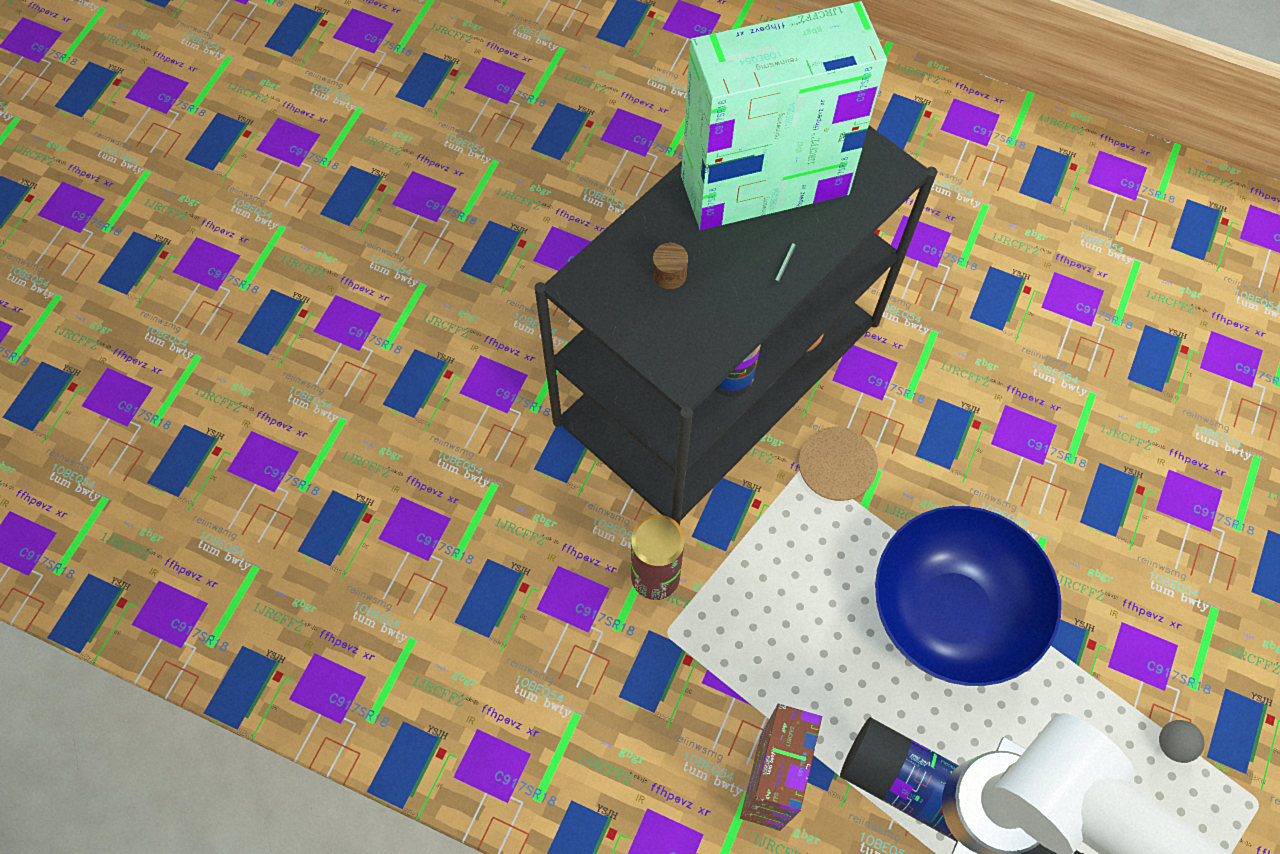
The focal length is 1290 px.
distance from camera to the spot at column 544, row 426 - 1.47 m
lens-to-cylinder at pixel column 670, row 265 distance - 1.16 m
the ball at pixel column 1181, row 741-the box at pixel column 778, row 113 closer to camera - the box
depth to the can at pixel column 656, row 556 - 1.27 m
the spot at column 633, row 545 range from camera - 1.27 m
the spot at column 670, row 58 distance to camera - 1.67 m
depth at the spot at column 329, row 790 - 2.14 m
